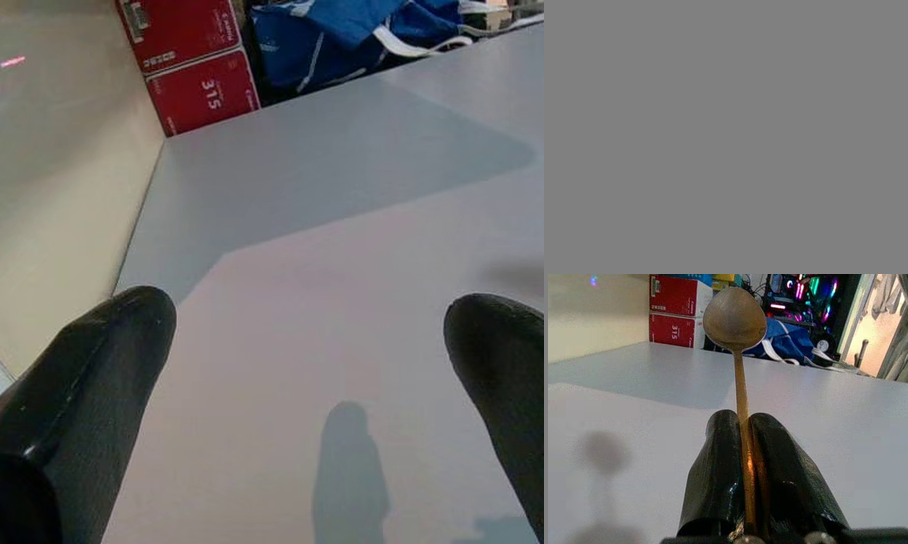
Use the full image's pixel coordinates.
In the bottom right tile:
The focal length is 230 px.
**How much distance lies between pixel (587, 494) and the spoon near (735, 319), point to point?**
152 mm

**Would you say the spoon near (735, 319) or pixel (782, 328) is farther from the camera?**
pixel (782, 328)

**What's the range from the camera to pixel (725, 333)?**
143 mm

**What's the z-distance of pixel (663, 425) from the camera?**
252 mm

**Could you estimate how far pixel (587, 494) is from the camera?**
154 mm

